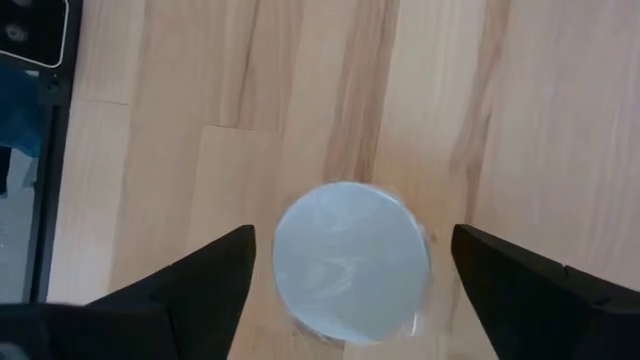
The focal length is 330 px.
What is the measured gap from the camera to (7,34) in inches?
6.25

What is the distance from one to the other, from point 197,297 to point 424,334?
120 mm

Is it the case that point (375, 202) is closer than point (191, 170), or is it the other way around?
point (375, 202)

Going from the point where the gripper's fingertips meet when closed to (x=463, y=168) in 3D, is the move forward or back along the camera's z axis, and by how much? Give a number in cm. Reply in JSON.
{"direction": "forward", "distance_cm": 3.6}

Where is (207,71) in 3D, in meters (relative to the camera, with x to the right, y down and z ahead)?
(-0.062, -0.060, 0.174)

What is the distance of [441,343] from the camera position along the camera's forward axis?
14.8 cm

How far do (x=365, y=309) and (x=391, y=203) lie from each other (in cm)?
3.1

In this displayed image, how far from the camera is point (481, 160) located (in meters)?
0.143

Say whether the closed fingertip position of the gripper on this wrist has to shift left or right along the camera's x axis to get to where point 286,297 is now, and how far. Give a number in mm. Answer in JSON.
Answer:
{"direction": "left", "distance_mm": 21}

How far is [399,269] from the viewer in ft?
0.290

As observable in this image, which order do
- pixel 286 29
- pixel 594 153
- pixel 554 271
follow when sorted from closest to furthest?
pixel 554 271, pixel 594 153, pixel 286 29

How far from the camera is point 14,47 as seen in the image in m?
0.162

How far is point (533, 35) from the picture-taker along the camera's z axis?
138 millimetres

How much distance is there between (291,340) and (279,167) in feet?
0.291

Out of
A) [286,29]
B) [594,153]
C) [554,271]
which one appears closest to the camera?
[554,271]

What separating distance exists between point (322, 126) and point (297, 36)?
0.048m

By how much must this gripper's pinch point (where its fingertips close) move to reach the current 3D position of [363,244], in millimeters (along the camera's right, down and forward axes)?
(1, -1, -19)

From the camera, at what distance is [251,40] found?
16.8 cm

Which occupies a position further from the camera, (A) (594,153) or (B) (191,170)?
(B) (191,170)

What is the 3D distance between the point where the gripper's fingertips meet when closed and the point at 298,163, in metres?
0.064

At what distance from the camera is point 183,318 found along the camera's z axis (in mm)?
63

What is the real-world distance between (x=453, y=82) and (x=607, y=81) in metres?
0.060

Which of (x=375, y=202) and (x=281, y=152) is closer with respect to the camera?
(x=375, y=202)

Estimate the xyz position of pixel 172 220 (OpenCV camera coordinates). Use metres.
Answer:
(-0.083, 0.022, 0.180)

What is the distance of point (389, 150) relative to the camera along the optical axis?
0.500 feet

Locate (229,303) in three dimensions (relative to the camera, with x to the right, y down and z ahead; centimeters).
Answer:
(-2.4, 3.2, 8.4)

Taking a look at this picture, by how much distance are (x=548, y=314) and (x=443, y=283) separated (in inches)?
3.29
